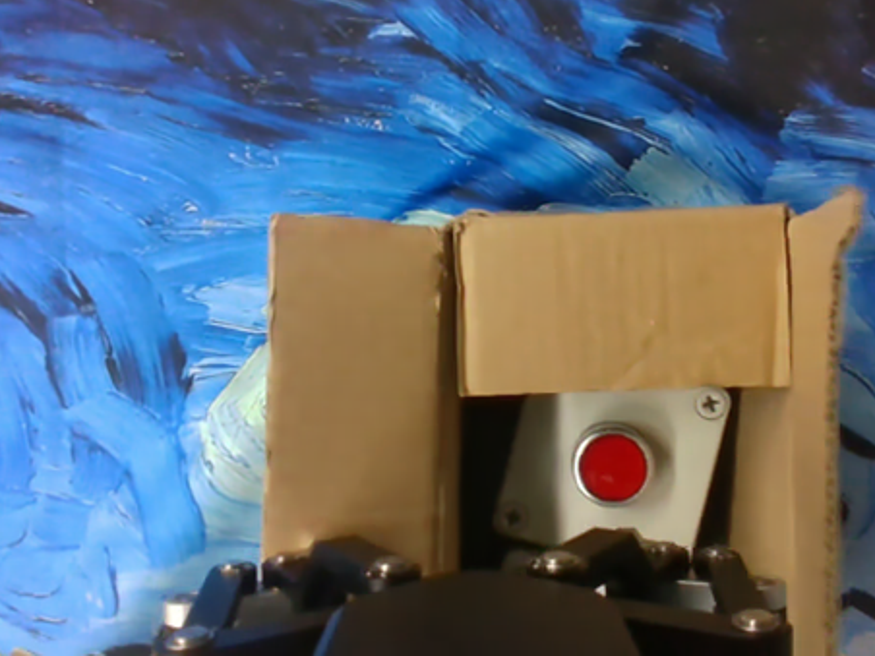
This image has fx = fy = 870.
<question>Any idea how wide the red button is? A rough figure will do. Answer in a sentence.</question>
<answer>The estimated width of the red button is 25 millimetres.</answer>
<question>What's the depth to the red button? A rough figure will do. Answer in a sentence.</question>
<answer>The red button appears at a camera distance of 314 millimetres.</answer>
